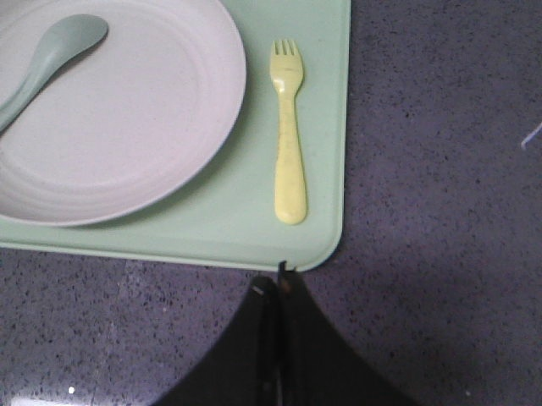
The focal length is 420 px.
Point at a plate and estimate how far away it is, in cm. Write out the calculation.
Location: (134, 117)
Opposite edges: (23, 112), (237, 112)
Size in pixels = 237 − 23 = 214 px
Actual size ≈ 16.5 cm
Depth = focal length × actual size / size in pixels = 420 × 16.5 / 214 = 32.4 cm
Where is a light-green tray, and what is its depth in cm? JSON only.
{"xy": [218, 222], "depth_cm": 28.7}
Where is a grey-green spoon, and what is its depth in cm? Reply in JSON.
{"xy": [80, 31], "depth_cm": 32.9}
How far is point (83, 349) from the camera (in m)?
0.257
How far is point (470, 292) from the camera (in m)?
0.273
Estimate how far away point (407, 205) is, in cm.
29.6
